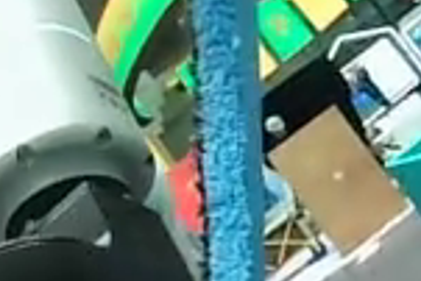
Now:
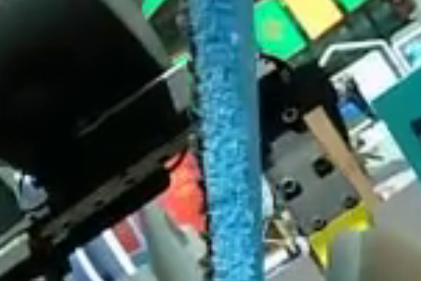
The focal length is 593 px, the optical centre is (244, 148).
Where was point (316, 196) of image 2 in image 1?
moved
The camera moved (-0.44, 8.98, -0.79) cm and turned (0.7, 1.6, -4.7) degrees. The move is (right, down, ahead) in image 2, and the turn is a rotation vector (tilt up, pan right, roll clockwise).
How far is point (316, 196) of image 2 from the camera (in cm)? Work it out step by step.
In image 1: it moved, so can't triangulate
Estimated depth ≈ 17.2 cm
